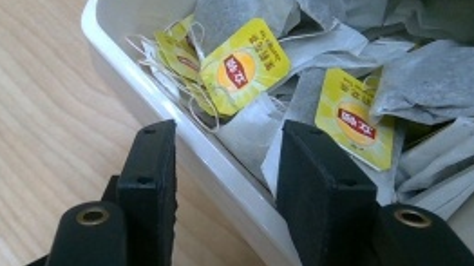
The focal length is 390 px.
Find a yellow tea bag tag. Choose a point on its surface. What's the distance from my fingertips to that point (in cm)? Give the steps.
Where the fingertips would meet: pixel (220, 160), depth: about 11.2 cm
Yellow tea bag tag: pixel (245, 67), depth: about 16.1 cm
Ahead = object depth - fingertip depth = 16.1 - 11.2 = 4.9 cm
Right of the fingertips: about 1.4 cm
Down from the fingertips: about -3.5 cm
Straight-line distance = sqrt(ahead^2 + right^2 + down^2) = sqrt(4.9^2 + 1.4^2 + (-3.5)^2) = 6.2 cm
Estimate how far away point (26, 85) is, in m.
0.20
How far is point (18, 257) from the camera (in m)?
0.15
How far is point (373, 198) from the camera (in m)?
0.07
